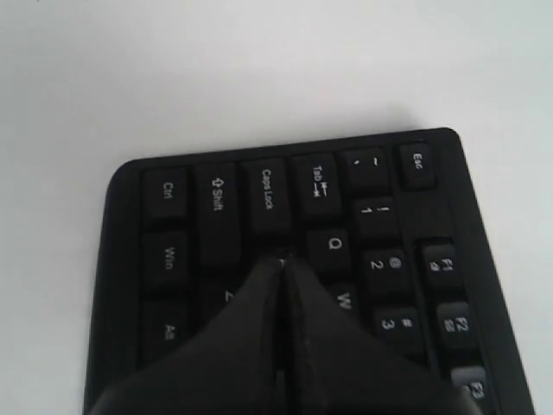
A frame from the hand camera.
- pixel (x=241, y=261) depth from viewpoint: 5.9 inches
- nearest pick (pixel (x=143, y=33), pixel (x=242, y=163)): Pixel (x=242, y=163)
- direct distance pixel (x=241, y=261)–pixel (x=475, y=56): 5.8 inches
